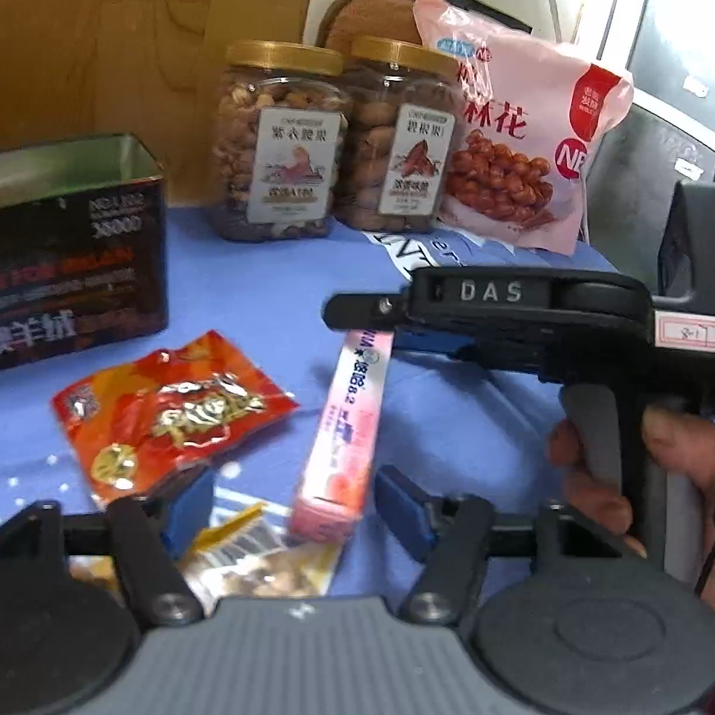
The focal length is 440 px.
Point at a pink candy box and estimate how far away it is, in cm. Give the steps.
Pixel: (346, 435)
Opposite edges: (317, 427), (374, 446)
Size in the image = √((374 - 317)² + (446 - 427)²) = 60 px
Real size ≈ 2.1 cm
Depth = focal length · real size / size in the image = 440 · 2.1 / 60 = 15.4 cm
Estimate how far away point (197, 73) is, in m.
0.299
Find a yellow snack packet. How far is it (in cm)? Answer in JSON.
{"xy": [256, 563], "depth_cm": 14.4}
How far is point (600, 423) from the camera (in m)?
0.127
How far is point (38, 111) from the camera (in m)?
0.258
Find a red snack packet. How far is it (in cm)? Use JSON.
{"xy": [168, 417], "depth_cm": 16.9}
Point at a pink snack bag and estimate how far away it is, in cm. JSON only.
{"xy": [525, 137], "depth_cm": 32.5}
